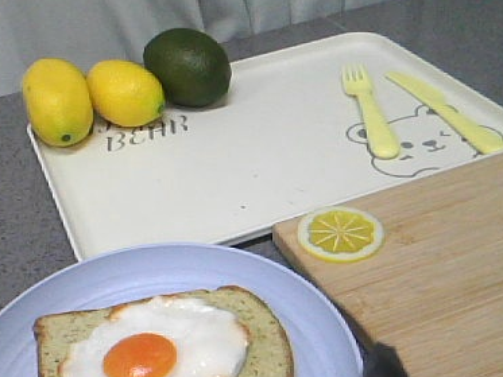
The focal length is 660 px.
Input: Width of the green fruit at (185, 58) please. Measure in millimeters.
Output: Approx. 64mm
